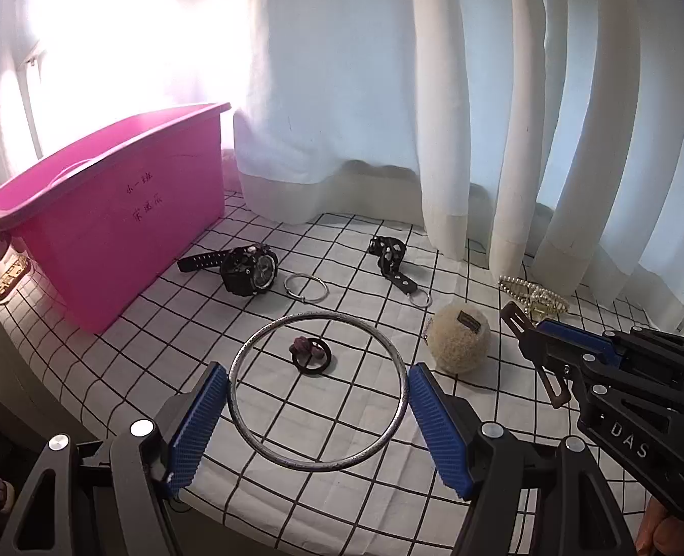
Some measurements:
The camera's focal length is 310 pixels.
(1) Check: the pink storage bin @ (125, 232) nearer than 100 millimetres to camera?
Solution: Nope.
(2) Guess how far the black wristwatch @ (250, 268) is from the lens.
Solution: Close to 31.7 centimetres.
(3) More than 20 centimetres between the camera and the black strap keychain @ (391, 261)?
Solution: Yep.
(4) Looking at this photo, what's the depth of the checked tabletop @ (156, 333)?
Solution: About 29.4 centimetres.
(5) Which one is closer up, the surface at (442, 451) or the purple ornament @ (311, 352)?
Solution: Should be the surface at (442, 451).
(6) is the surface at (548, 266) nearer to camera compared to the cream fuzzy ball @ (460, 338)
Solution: Nope.
